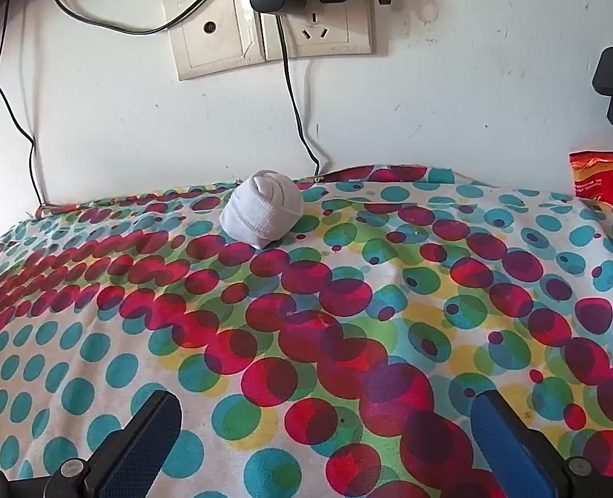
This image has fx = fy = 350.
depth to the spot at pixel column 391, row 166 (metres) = 0.298
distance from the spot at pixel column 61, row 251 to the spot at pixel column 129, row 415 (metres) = 0.247
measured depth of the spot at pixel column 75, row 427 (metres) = 0.140
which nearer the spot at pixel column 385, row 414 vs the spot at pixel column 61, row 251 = spot at pixel column 385, row 414
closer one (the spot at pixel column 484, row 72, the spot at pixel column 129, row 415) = spot at pixel column 129, row 415
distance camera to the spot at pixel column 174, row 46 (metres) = 0.251
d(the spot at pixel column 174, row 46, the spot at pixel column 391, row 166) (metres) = 0.224
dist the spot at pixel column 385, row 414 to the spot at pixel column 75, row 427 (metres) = 0.165
